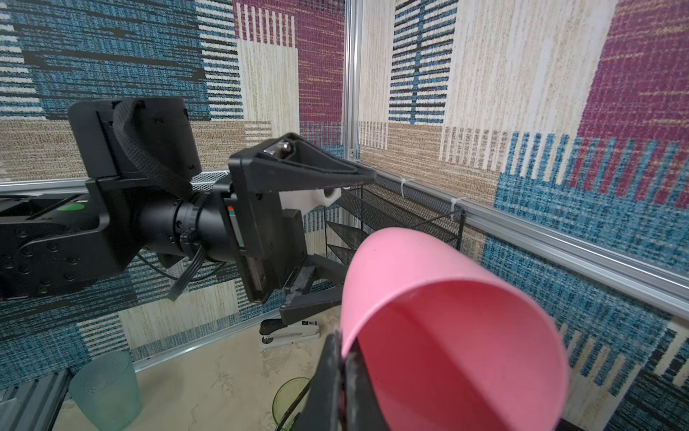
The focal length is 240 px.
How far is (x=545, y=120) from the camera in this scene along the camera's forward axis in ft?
1.092

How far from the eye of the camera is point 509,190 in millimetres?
392

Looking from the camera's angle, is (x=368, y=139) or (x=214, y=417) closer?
(x=214, y=417)

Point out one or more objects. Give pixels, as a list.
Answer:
- stapler (290, 330)
- opaque pink tumbler (446, 335)

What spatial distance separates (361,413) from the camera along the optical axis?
0.202 ft

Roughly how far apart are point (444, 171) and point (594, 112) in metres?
0.221

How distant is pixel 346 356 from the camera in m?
0.080

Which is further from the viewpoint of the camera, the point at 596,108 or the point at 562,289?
the point at 562,289

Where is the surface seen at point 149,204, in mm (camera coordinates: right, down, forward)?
(-161, -7, 203)

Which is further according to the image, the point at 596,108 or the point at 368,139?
the point at 368,139

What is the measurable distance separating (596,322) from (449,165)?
0.302 meters

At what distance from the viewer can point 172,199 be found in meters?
0.203

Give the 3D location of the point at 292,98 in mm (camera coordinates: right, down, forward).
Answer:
(-122, -273, 618)

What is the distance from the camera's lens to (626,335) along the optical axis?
0.311m

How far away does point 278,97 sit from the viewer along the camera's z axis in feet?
1.965

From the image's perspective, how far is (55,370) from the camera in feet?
1.766

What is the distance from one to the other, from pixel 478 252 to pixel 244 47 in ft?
2.062

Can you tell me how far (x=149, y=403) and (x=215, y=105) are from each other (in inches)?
23.31
